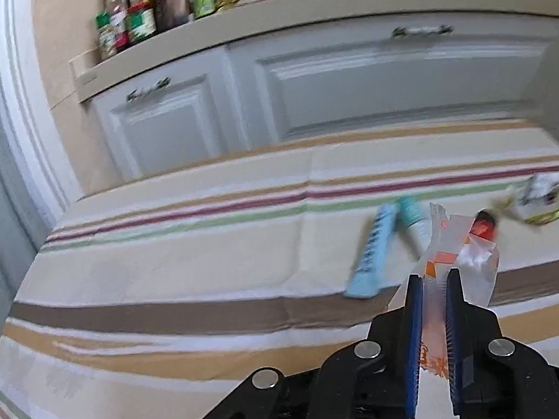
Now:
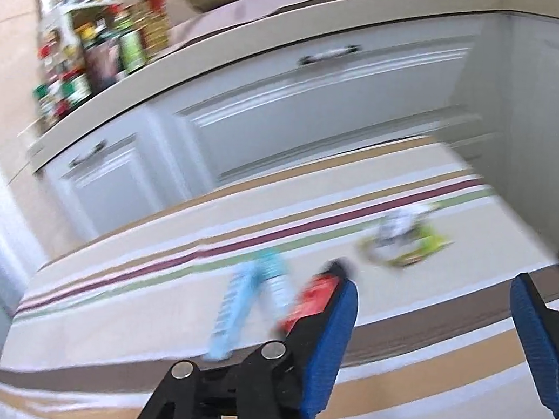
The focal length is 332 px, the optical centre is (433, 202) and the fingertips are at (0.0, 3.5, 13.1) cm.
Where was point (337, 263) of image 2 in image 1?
[486, 213]
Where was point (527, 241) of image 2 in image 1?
out of view
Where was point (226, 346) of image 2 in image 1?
[372, 284]
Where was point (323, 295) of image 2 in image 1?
[485, 238]
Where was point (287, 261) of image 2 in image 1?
[425, 208]
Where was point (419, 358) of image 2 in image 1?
out of view
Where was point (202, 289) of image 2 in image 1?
[324, 228]
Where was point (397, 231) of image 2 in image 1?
[540, 193]
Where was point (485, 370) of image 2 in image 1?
out of view
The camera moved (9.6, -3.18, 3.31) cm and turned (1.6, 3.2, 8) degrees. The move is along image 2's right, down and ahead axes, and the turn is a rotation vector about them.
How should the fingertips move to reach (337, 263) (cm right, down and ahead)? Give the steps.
In image 1: (486, 213)
Lens distortion: small
Without the rotation = (486, 213) rotated by (-1.6, -3.2, -8) degrees = (469, 216)
Parallax in x = 469 - 337 = 132 px
Pixels from centre = 469 - 433 = 36 px
Depth = (focal length * move right - pixels from centre * move ahead) / parallax = (332 * 9.6 - 36 * 3.31) / 132 = (3187.2 - 119.16) / 132 = 3068.04 / 132 = 23.2 cm
Right of the camera ≈ -7.0 cm
Down from the camera ≈ 4.5 cm
From the fingertips = (right, down, depth) - fingertips = (-7.0, 4.5, 23.2) - (0.0, 3.5, 13.1) = (-7.0, 1.0, 10.1) cm
Is that point where the fingertips would close? no
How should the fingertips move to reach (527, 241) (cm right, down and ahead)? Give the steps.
In image 1: out of view, so can't triangulate
Estimated depth ≈ 25.0 cm
Right of the camera ≈ 7.3 cm
Down from the camera ≈ 3.0 cm
From the fingertips = (right, down, depth) - fingertips = (7.3, 3.0, 25.0) - (0.0, 3.5, 13.1) = (7.3, -0.5, 11.9) cm
Is that point where the fingertips would close? no
